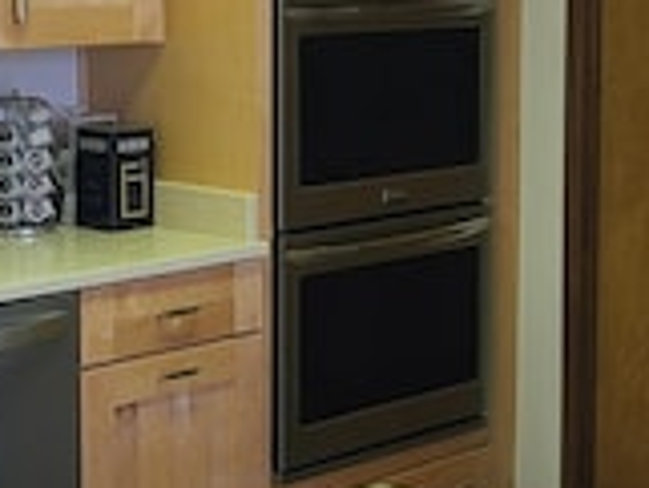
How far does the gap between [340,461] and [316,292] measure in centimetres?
38

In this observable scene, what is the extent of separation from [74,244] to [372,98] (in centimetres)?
72

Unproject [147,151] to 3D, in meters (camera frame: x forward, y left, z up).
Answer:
(4.09, 0.36, 0.19)

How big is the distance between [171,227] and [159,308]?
1.29 ft

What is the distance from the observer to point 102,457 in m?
3.68

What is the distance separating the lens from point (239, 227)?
13.1 ft

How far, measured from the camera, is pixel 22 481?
11.7ft

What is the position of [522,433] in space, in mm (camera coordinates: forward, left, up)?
(4764, -472, -450)

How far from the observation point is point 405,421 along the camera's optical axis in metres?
4.40

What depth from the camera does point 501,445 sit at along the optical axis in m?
4.74

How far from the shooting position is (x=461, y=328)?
14.8ft

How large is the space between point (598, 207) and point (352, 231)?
2.29ft

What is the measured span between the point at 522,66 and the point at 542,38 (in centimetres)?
9

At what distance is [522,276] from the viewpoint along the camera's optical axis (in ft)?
15.4

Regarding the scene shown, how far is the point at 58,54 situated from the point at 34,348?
3.15ft

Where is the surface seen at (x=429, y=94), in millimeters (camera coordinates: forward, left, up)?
(4321, -229, 326)

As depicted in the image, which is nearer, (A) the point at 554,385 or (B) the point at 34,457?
(B) the point at 34,457

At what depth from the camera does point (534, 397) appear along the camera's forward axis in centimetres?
473

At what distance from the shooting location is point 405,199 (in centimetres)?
430
